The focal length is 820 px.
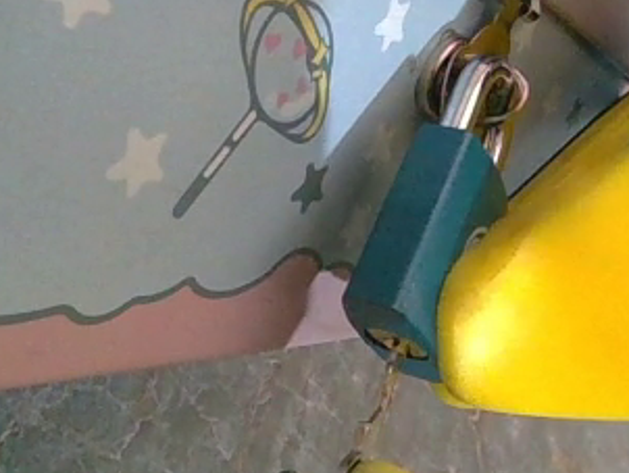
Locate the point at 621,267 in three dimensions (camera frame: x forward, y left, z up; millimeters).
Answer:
(90, -34, -3)

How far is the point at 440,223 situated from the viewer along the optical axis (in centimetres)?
9.4

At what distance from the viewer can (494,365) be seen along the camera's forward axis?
0.308 feet

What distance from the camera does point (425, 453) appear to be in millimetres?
294

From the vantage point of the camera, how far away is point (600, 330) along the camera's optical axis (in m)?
0.090

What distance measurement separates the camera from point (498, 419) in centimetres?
35.6

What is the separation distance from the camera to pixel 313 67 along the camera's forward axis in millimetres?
87

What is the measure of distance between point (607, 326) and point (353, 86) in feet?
0.129

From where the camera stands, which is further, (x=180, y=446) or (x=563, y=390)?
(x=180, y=446)

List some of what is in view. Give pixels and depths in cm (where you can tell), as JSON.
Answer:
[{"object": "thin pale key", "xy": [386, 390]}, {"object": "pastel tin box", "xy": [40, 17]}, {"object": "small dark blue padlock", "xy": [419, 242], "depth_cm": 9.2}]

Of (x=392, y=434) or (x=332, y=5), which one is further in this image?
(x=392, y=434)

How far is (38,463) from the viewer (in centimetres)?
16.7

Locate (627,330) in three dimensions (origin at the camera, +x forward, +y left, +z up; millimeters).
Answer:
(90, -34, -10)

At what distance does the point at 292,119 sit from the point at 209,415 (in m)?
0.140

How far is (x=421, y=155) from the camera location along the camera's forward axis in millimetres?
98

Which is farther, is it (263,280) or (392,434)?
(392,434)

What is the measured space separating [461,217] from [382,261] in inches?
0.45
